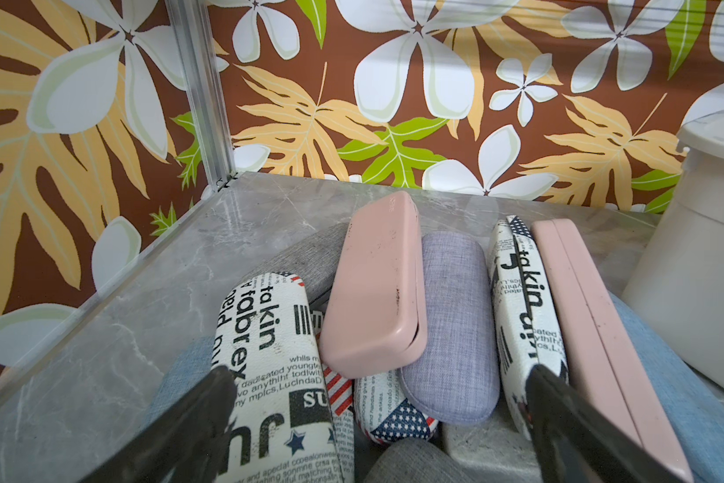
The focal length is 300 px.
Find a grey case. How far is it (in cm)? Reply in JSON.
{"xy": [452, 380], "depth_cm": 17.5}
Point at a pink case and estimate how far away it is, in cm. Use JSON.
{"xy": [373, 338], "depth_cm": 17.7}
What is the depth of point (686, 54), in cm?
40.8
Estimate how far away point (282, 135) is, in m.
0.508
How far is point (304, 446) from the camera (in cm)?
13.4
